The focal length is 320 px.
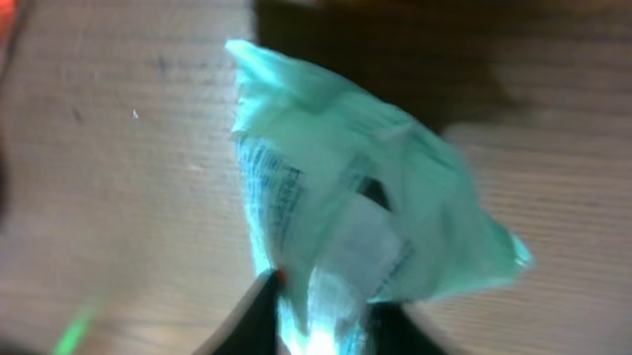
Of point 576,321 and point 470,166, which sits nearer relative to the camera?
point 470,166

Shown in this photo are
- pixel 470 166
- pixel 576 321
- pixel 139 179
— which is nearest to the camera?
pixel 470 166

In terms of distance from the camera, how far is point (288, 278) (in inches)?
3.24

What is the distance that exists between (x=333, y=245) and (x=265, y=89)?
0.043 m

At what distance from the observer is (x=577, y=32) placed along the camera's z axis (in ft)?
0.220

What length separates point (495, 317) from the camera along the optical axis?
15.0cm

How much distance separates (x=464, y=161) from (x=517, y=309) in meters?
0.095

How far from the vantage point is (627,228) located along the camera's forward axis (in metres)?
0.102

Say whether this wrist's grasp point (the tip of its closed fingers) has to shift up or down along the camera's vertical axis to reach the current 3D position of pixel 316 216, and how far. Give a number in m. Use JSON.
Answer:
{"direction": "up", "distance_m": 0.025}

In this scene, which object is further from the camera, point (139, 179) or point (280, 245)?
point (139, 179)

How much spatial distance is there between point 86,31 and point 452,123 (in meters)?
0.098

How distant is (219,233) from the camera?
0.433 ft

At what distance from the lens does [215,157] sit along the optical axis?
10.4 centimetres

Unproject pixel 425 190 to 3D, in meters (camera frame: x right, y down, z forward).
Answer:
(0.029, 0.004, 0.084)

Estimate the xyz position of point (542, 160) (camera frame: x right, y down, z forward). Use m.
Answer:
(0.064, -0.004, 0.089)

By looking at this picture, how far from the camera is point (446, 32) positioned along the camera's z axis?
0.070 metres

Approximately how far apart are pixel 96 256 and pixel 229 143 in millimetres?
115

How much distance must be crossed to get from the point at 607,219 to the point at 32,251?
0.250 m

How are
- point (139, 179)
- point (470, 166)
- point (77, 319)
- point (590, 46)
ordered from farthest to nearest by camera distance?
point (77, 319) → point (139, 179) → point (470, 166) → point (590, 46)

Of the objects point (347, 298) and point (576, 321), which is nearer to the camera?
point (347, 298)

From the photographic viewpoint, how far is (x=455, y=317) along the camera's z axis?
0.506 feet

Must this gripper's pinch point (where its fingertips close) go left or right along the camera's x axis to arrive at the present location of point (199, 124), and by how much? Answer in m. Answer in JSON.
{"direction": "left", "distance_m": 0.034}

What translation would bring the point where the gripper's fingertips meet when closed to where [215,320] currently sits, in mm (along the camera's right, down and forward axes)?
(-59, 54, 101)

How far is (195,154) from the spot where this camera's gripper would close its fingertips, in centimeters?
5.8

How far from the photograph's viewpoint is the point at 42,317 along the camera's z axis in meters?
0.231

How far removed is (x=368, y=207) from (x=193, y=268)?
0.364 feet

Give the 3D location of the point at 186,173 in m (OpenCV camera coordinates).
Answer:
(-0.044, -0.001, 0.111)
